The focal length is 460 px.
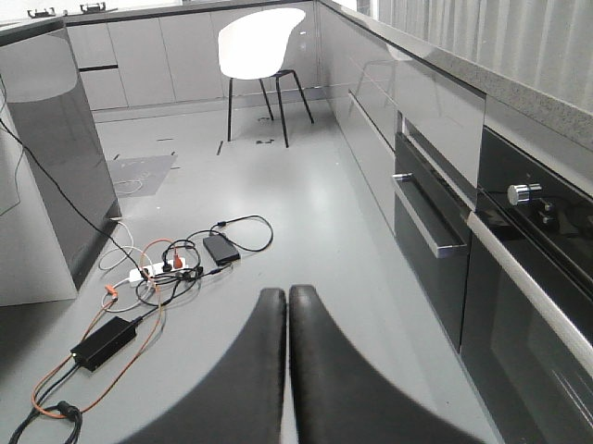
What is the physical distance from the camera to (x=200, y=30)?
3491 millimetres

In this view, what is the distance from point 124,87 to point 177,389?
10.018 ft

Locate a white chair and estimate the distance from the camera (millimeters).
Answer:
(258, 38), 2764 millimeters

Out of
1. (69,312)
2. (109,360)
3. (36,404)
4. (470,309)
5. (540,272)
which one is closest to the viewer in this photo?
(540,272)

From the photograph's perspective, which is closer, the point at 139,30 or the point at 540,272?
the point at 540,272

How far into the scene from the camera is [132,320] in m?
1.503

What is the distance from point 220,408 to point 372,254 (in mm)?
1727

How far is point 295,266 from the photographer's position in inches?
68.03

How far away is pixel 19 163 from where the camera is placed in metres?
1.439

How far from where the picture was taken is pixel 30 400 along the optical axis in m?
1.267

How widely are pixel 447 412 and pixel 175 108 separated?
3261mm

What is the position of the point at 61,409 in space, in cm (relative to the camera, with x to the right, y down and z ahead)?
(-58.8, 54.3, 121.5)

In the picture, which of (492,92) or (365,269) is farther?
(365,269)

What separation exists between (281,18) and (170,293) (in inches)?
74.03

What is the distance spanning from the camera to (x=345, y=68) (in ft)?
7.715

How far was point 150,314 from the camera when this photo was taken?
1.546 meters

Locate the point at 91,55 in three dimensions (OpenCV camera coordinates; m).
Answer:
(-1.522, -1.161, 3.619)

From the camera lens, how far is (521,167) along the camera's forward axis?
2.305ft
